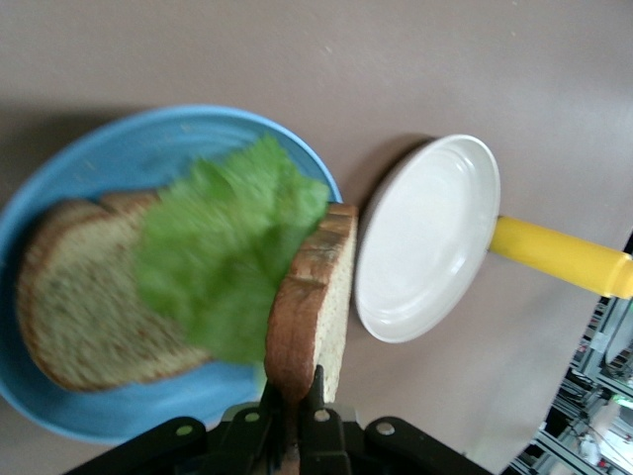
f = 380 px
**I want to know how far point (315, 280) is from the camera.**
14.5 centimeters

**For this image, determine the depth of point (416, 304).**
40.3 centimeters

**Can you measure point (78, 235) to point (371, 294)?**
24.4 centimeters

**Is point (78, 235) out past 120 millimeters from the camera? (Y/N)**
Y

